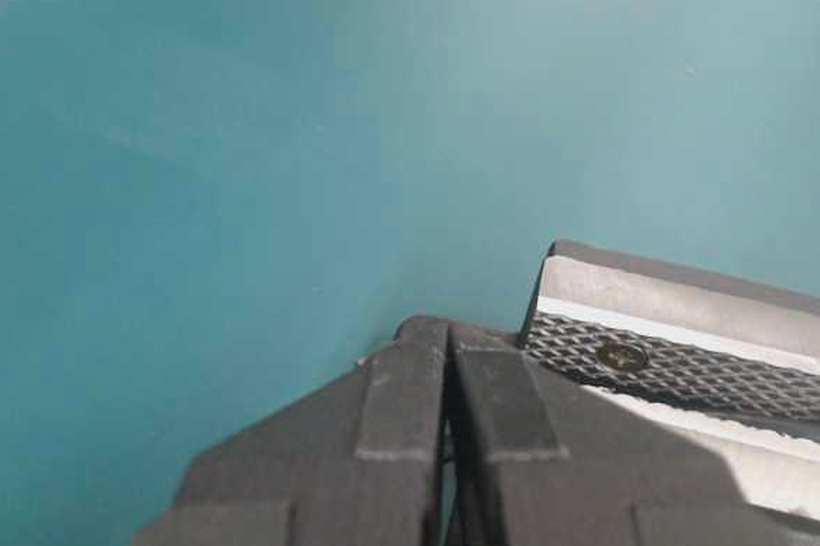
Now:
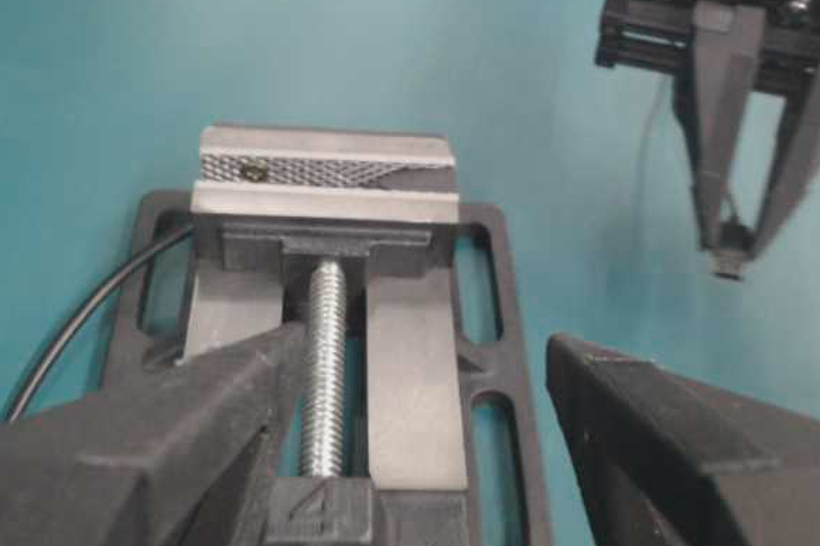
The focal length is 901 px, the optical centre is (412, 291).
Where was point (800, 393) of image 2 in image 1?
out of view
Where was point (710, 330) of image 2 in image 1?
out of view
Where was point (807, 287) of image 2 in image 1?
out of view
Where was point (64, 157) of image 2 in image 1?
[289, 223]
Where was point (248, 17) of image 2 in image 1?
[584, 35]
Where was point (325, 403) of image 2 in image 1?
out of view
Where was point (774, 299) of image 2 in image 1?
out of view
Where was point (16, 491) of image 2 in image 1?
on the gripper
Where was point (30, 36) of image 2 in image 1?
[272, 15]
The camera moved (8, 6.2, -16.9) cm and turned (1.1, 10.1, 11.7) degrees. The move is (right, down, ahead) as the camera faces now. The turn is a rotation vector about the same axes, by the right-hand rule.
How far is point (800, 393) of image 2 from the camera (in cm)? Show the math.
Match in image 1: out of view, so can't triangulate
Depth ≈ 38.3 cm
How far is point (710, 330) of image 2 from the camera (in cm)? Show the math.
Match in image 1: out of view, so can't triangulate
Depth ≈ 40.2 cm
